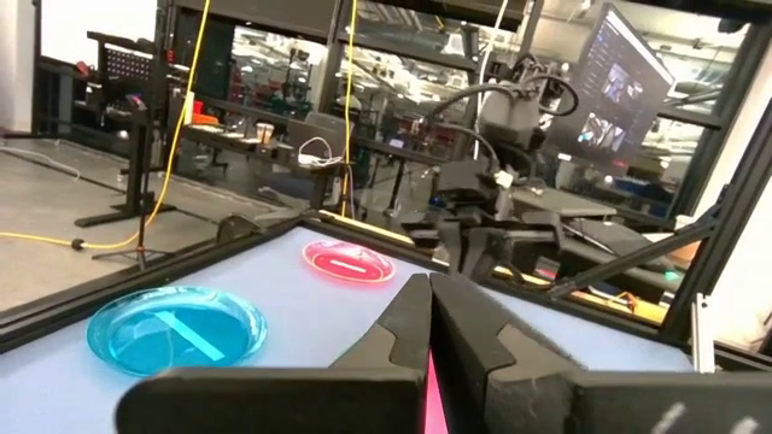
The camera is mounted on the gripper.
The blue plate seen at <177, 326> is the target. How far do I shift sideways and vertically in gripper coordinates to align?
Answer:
left by 23 centimetres and down by 18 centimetres
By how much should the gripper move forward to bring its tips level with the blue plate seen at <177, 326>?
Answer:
24 centimetres
